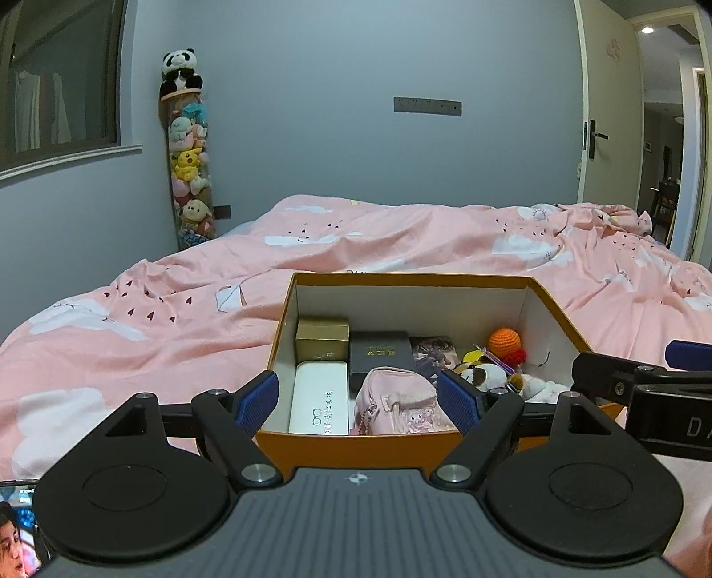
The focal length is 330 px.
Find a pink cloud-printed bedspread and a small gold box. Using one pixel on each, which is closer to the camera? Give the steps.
Pink cloud-printed bedspread: pixel (119, 344), depth ≈ 29.5 cm
Small gold box: pixel (322, 338), depth ≈ 35.4 cm
Comparison: 29.5 < 35.4
Closer to the camera: pink cloud-printed bedspread
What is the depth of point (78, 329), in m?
0.273
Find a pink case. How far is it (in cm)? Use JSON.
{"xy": [394, 400], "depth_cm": 27.6}
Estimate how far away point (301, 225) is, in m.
0.899
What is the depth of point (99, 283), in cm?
120.1
